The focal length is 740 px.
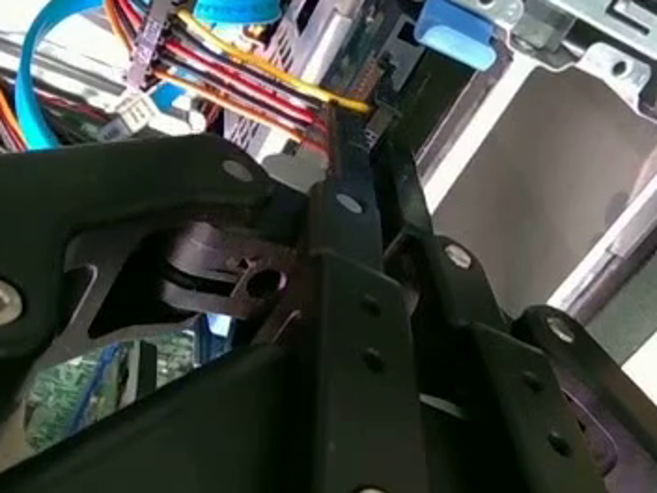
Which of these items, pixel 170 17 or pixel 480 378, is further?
pixel 170 17

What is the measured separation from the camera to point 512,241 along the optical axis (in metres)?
0.245

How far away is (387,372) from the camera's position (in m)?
0.084

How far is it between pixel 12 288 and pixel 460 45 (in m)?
0.104

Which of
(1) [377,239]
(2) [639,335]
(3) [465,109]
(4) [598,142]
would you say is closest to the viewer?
(1) [377,239]

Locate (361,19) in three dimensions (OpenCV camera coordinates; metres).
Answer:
(0.007, -0.049, 0.158)

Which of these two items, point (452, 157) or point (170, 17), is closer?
point (170, 17)

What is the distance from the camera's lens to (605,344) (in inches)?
7.36

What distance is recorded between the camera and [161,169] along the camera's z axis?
0.101 metres

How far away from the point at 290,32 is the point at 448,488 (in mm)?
140

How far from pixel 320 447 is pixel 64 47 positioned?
0.885ft

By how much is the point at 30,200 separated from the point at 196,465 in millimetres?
36

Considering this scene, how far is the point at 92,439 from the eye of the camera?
69 mm

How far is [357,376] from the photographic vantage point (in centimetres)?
8.1

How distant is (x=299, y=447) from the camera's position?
7.3 centimetres

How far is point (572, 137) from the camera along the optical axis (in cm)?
23.0

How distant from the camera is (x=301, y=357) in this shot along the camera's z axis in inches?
3.40

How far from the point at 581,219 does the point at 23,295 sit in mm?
177

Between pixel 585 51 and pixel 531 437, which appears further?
pixel 585 51

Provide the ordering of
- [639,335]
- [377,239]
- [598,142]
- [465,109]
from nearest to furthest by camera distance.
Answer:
1. [377,239]
2. [465,109]
3. [639,335]
4. [598,142]

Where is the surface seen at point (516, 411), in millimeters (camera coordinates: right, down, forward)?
(22, 19, 89)

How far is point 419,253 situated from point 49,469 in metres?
0.074

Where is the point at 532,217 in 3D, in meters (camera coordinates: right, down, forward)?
(0.065, -0.009, 0.239)
